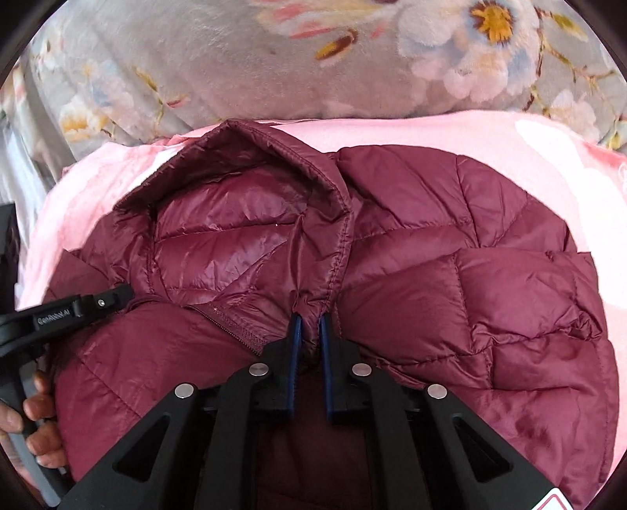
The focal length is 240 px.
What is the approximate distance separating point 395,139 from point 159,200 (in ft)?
0.801

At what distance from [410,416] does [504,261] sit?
0.088m

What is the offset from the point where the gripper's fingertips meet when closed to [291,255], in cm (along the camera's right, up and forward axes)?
(-1.3, 4.2, 0.3)

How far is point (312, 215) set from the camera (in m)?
0.133

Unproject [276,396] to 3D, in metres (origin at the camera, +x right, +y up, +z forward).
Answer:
(-0.012, -0.041, 0.068)

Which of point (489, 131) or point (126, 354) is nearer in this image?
point (126, 354)

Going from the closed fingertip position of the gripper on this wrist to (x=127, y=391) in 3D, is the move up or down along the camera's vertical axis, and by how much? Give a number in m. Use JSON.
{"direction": "down", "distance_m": 0.035}

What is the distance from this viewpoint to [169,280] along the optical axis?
0.161 meters

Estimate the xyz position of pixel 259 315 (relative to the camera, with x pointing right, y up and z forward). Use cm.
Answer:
(-2.8, -2.6, 12.1)

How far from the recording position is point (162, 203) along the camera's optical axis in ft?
0.682

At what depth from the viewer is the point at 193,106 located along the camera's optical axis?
0.957 ft

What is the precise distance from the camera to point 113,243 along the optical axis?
0.176m

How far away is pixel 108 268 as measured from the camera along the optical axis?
16.6 cm

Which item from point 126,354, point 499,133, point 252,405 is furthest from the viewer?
point 499,133

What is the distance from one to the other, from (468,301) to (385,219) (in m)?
0.063

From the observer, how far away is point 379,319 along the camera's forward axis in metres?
0.105

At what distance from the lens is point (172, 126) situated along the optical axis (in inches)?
13.07

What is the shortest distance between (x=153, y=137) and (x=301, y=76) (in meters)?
0.333

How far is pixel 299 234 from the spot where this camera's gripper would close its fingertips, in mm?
55

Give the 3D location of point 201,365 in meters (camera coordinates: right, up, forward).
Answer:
(-0.054, -0.048, 0.100)

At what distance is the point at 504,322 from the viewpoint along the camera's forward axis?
0.269ft

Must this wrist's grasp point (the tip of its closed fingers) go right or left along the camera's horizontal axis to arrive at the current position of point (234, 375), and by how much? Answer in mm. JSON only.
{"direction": "left", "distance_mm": 27}

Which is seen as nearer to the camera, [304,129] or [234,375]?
[234,375]

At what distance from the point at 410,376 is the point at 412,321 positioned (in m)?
0.024

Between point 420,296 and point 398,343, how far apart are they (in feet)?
0.078

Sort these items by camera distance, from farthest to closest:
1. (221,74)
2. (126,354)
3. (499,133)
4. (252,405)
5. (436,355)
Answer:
(221,74) → (499,133) → (126,354) → (436,355) → (252,405)

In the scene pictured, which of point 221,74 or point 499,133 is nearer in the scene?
point 499,133
